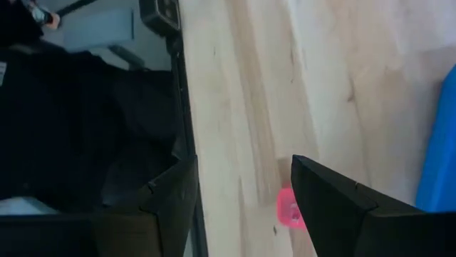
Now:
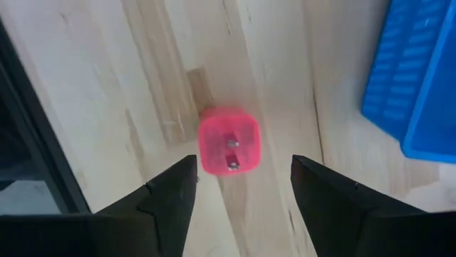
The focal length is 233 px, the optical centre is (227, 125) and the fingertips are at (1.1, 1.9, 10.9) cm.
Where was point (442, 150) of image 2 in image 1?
out of view
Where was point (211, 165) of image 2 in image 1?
[283, 217]
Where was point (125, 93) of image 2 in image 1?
[240, 166]
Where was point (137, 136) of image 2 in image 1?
[242, 194]
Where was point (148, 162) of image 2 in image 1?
[245, 211]
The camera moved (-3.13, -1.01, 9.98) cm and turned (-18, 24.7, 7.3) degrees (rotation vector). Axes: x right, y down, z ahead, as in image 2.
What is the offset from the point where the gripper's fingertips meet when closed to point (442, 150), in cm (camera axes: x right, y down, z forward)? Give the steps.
In image 1: out of view, so can't triangulate
Depth by eye ≈ 13.9 cm
Right of the camera ≈ 13.1 cm
Down from the camera ≈ 1.5 cm
From the fingertips = (right, down, depth) − fingertips = (13.1, 1.5, 13.9) − (1.1, 1.9, 10.9) = (12.0, -0.4, 3.0) cm
Between the fingers? no
